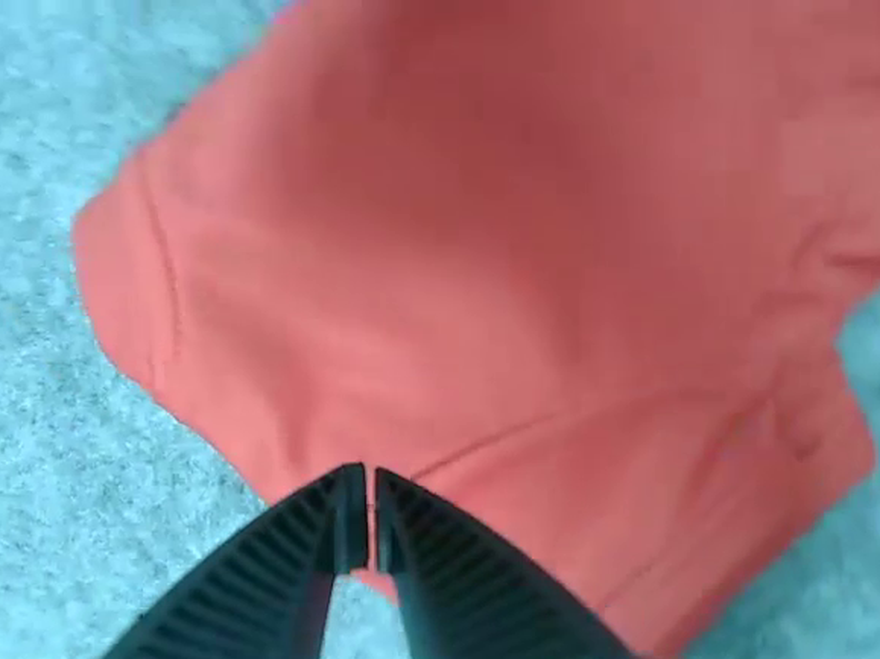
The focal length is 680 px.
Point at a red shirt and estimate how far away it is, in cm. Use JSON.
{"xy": [502, 290], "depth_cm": 17.9}
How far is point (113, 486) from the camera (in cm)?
22.1
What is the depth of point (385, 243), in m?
0.180
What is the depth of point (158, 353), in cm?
20.8
